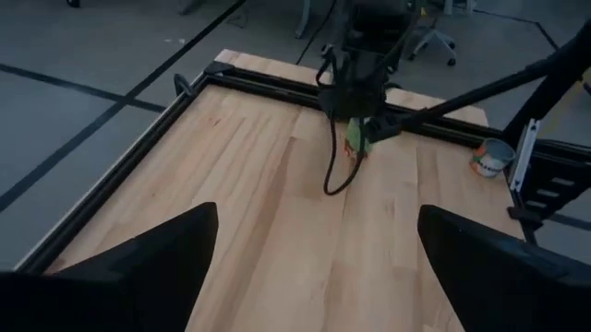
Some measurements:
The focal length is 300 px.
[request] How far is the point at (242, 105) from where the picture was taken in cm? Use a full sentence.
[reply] The image puts the point at (242, 105) at a depth of 71.3 centimeters.
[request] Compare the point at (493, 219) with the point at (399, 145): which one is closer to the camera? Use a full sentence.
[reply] Weighing the point at (493, 219) against the point at (399, 145) for camera distance, the nearer is the point at (493, 219).
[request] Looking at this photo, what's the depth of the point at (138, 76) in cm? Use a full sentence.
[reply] The point at (138, 76) appears at a camera distance of 226.0 centimeters.
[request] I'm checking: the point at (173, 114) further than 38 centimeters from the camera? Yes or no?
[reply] Yes
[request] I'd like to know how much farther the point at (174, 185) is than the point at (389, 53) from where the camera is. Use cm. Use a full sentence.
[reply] The distance from the camera to the point at (174, 185) exceeds that to the point at (389, 53) by 12.4 centimeters.
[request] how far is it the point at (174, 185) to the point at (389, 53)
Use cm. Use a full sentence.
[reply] The distance of the point at (174, 185) from the point at (389, 53) is about 41.2 centimeters.
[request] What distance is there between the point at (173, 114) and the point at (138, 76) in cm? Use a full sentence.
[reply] From the point at (173, 114) to the point at (138, 76) it is 195.9 centimeters.
